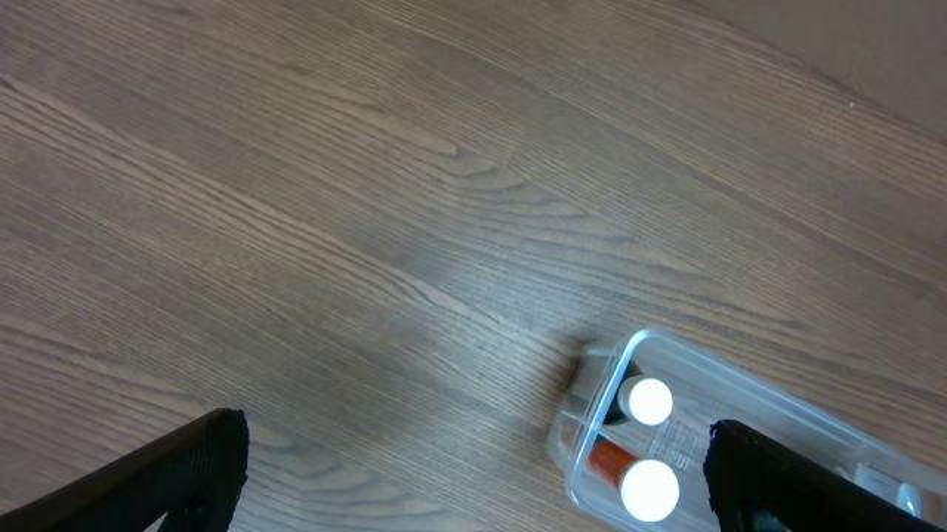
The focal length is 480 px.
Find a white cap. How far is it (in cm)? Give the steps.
Location: (648, 482)
Opposite edges: (620, 490), (678, 490)
Span in the image = 678 - 620 = 58 px
Physical span: about 3.5 cm
Distance from the camera = focal length * physical span / span in the image = 480 * 3.5 / 58 = 29.0 cm
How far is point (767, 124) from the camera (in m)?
0.481
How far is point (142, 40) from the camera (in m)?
0.405
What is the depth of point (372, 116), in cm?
42.5
